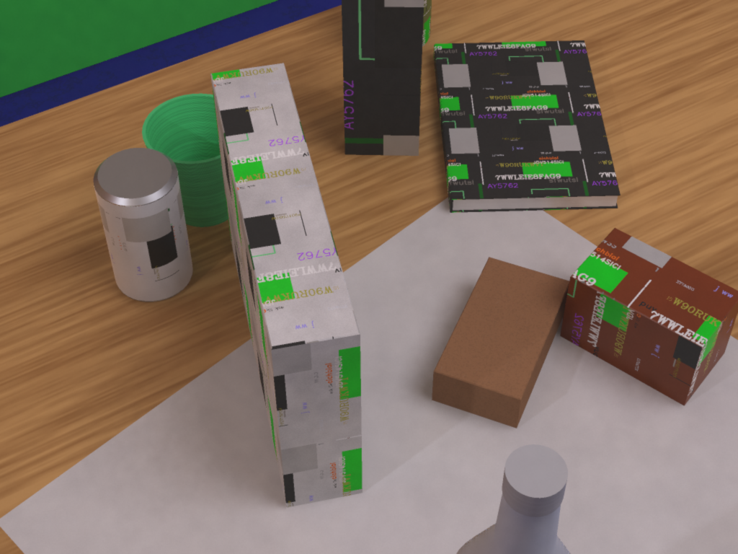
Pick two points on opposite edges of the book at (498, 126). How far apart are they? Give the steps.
True size ≈ 15.3 cm
Edges: (441, 128), (603, 124)
Size in pixels = sqrt((603 - 441)^2 + (128 - 124)^2) = 162 px
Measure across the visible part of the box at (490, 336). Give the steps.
True size ≈ 7.4 cm
Edges: (457, 322), (544, 358)
Size in pixels = sqrt((544 - 457)^2 + (358 - 322)^2) = 94 px
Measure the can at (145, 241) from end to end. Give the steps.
True size ≈ 13.1 cm
Edges: (131, 149), (155, 300)
Size in pixels = sqrt((155 - 131)^2 + (300 - 149)^2) = 153 px
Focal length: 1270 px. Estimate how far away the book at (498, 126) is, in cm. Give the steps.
Distance = focal length * true size / size in pixels = 1270 * 15.3 / 162 = 119.9 cm
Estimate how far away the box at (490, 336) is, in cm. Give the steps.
Distance = focal length * true size / size in pixels = 1270 * 7.4 / 94 = 100.0 cm
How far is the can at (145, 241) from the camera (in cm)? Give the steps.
Distance = focal length * true size / size in pixels = 1270 * 13.1 / 153 = 108.7 cm
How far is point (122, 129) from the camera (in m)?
1.218
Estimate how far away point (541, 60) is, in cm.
125.8
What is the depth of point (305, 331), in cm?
80.8
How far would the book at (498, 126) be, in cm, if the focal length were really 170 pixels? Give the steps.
Distance = focal length * true size / size in pixels = 170 * 15.3 / 162 = 16.1 cm
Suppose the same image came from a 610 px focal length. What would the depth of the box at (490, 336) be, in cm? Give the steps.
Distance = focal length * true size / size in pixels = 610 * 7.4 / 94 = 48.0 cm
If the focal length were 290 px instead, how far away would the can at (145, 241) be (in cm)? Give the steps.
Distance = focal length * true size / size in pixels = 290 * 13.1 / 153 = 24.8 cm
